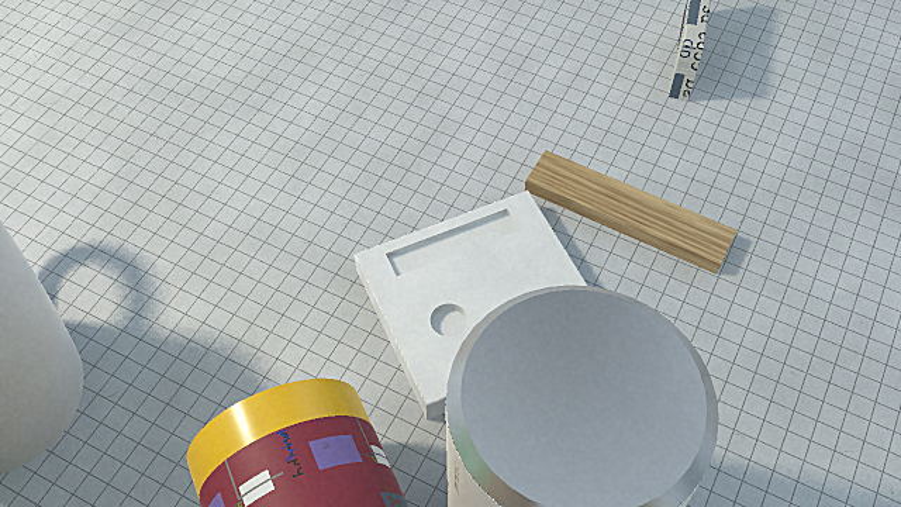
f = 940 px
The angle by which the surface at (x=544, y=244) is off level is 0°.
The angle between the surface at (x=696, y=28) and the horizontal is 0°.
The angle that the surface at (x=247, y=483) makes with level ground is 26°.
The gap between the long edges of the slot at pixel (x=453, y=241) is 12 millimeters.
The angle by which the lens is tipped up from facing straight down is 34°.
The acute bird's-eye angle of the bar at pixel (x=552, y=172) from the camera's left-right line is 30°.
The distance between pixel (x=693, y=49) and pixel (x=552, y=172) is 87 millimeters.
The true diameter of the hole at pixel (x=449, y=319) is 15 millimeters.
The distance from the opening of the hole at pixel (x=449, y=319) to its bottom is 5 millimeters.
